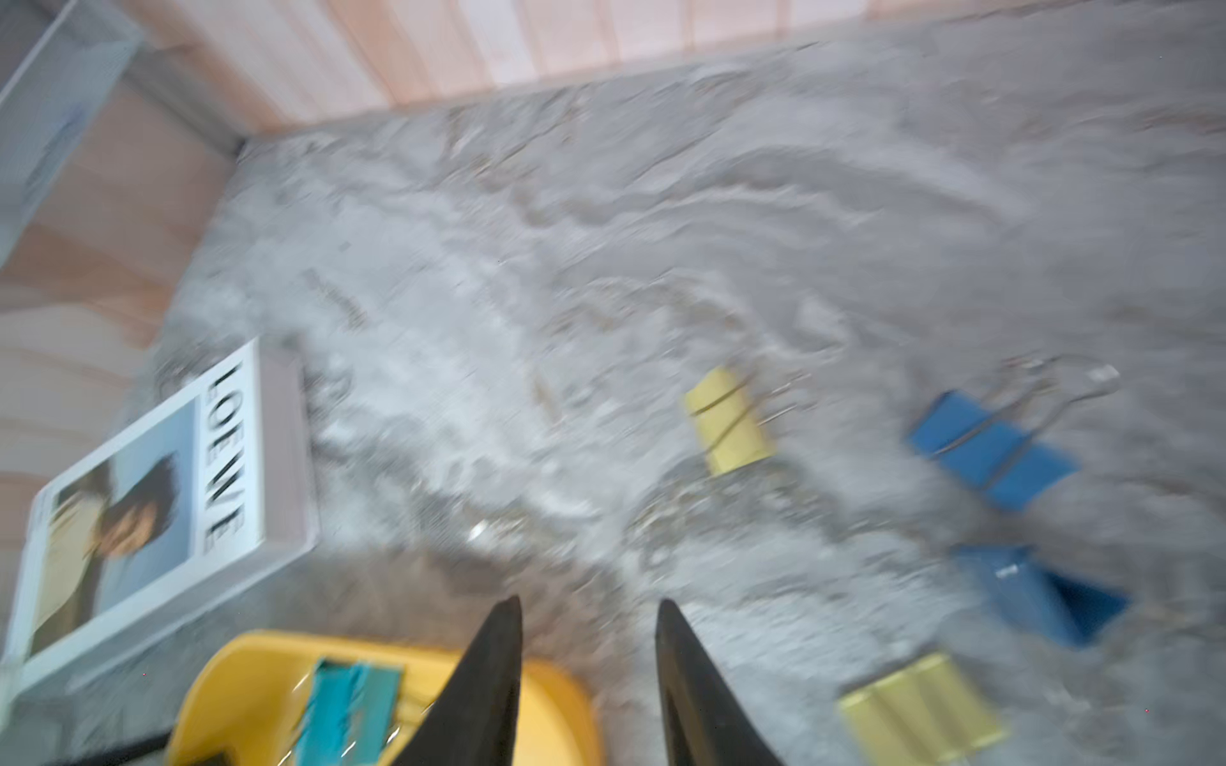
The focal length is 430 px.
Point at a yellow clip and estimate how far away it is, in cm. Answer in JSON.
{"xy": [734, 440], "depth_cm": 25.8}
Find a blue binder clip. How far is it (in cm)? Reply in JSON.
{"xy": [977, 440], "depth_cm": 22.0}
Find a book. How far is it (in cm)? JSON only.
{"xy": [181, 514], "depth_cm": 33.3}
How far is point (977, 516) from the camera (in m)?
0.21
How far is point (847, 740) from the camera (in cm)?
20.0
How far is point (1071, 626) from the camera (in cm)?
16.9
